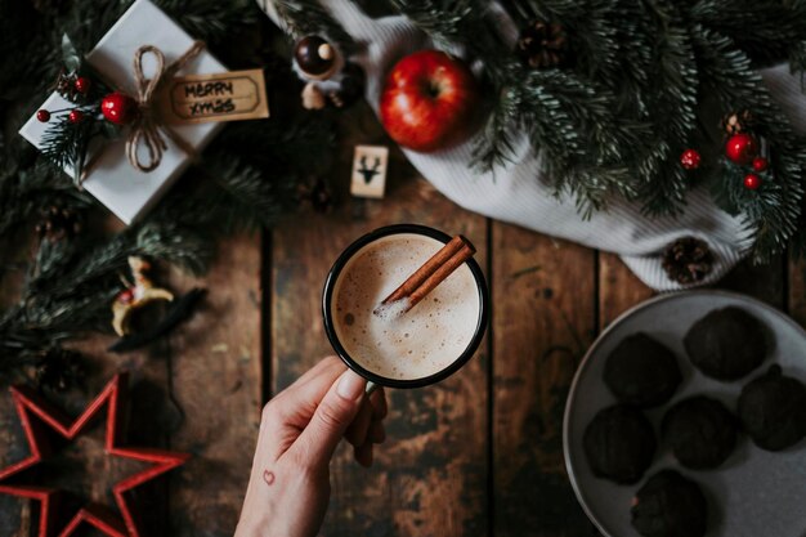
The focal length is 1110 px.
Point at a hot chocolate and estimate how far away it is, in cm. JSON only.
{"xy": [395, 327], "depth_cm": 63.2}
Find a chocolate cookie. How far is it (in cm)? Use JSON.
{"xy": [726, 344], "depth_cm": 71.7}
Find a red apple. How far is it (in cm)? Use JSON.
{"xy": [429, 101], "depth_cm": 71.1}
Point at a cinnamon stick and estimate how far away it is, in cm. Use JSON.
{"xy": [431, 273], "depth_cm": 60.8}
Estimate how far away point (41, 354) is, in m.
0.757
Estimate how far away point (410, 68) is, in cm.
71.8
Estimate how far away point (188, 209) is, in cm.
74.7
